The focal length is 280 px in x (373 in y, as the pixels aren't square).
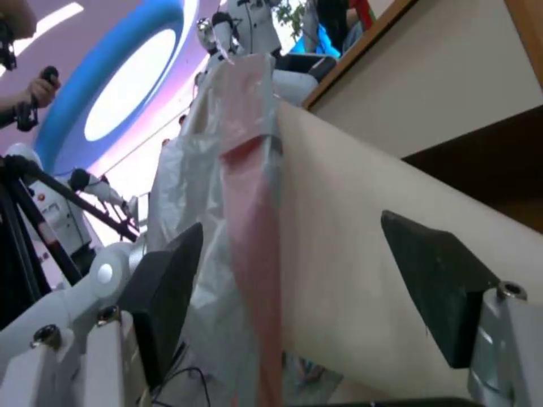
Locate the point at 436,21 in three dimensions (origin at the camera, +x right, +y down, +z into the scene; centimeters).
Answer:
(20.9, -17.3, 34.8)

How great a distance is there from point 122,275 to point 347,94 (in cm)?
44.4

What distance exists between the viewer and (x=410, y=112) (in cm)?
44.0

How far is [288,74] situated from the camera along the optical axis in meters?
1.60

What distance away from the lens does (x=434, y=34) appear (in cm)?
35.7

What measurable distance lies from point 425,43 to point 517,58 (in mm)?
100

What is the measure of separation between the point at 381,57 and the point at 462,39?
11.3cm

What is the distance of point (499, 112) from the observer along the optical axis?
35.1 centimetres

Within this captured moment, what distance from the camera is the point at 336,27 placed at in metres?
2.13

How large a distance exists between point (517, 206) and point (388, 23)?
406 mm

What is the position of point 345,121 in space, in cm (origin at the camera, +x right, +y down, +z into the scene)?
(14.7, -12.4, 55.2)

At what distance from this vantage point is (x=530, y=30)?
0.29m

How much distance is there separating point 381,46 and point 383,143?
0.458 feet

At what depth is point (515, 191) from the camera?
56.7 cm

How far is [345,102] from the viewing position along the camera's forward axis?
0.53m

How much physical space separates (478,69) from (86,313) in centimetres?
58.0

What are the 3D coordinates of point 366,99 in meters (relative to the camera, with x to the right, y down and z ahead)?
(0.167, -0.139, 0.489)

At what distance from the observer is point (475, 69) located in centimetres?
34.4
